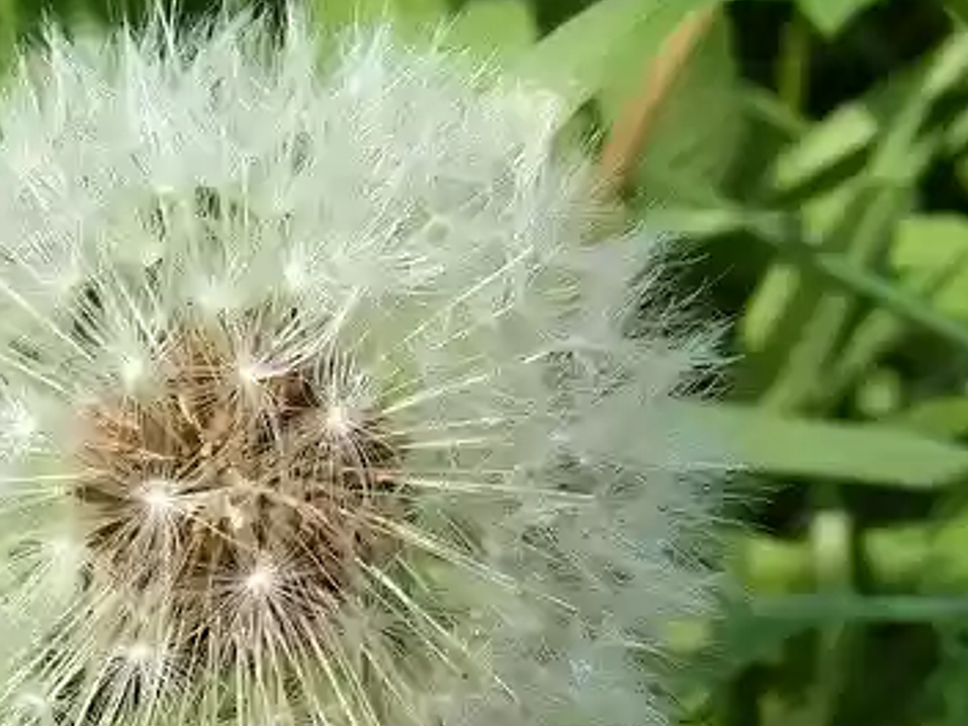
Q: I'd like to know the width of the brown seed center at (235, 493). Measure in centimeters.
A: 1.5 centimeters.
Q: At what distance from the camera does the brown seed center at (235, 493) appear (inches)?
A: 5.7 inches.
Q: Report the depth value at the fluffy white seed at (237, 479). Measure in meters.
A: 0.145 meters.
